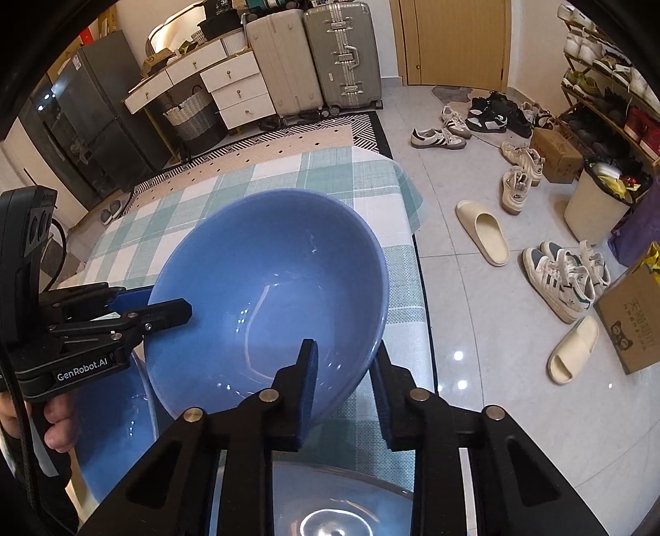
> Compare point (263, 413) with point (530, 424): which one is closer to the camera?
Point (263, 413)
> whats closer to the camera point (209, 343) or point (144, 164)
Point (209, 343)
> Checking: how far is point (144, 164) from point (456, 138)? No need to be exact.
85 in
> How far from point (530, 424) is point (263, 413)? No need to be exact.
29 in
> Is point (456, 138) nearer to the camera than point (265, 266), or the other way round?
Point (265, 266)
> I'd like the distance from the camera to point (369, 80). No need to be exact.
43 in
